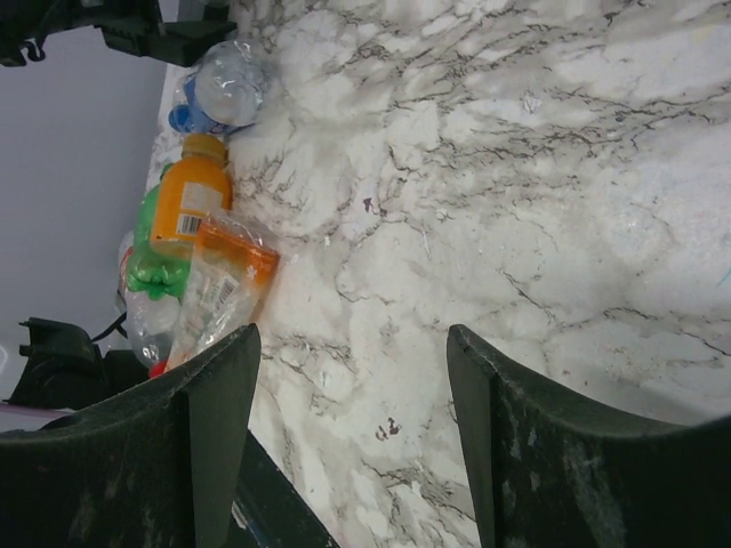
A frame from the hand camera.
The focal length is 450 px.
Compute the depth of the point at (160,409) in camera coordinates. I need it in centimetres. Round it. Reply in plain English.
Depth: 8 cm.
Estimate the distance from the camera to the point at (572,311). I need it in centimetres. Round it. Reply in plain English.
18 cm or so.
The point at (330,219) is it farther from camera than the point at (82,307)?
no
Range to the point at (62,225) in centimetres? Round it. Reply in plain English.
Roughly 65 cm from the viewpoint.
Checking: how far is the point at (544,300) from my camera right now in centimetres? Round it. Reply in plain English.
Around 19 cm.
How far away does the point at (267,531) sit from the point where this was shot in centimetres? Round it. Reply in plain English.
It's roughly 34 cm from the lens.
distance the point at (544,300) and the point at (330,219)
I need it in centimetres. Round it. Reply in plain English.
Roughly 17 cm in a straight line.
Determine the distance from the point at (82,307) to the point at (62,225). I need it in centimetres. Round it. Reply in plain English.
13 cm or so.
